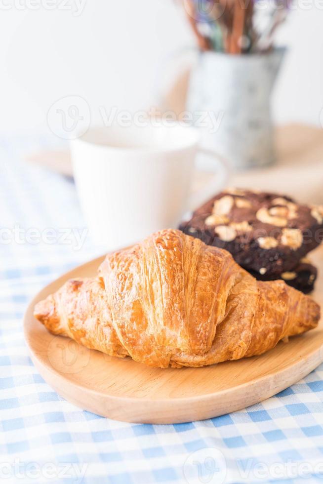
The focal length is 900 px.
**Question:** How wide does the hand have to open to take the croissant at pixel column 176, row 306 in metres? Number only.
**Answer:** 0.074

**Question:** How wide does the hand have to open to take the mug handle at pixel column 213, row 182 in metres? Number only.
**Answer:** 0.031

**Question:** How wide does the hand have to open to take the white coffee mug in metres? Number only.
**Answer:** 0.076

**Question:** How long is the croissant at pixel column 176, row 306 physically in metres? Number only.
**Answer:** 0.154

